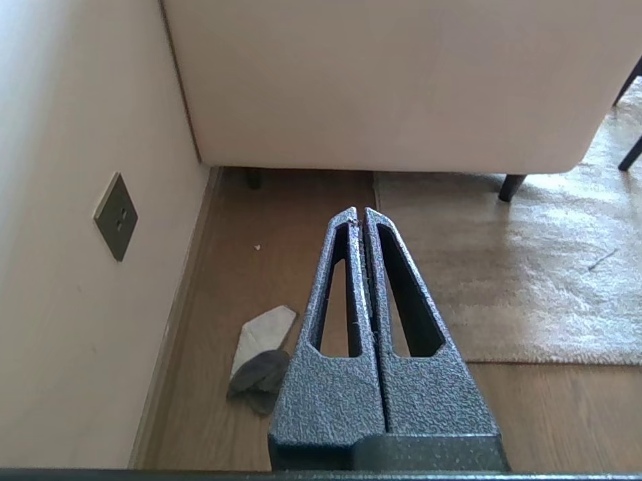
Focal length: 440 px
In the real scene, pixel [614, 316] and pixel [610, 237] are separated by 24 cm, point to point.
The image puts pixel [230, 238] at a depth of 102 cm.
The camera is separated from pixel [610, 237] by 104 cm.
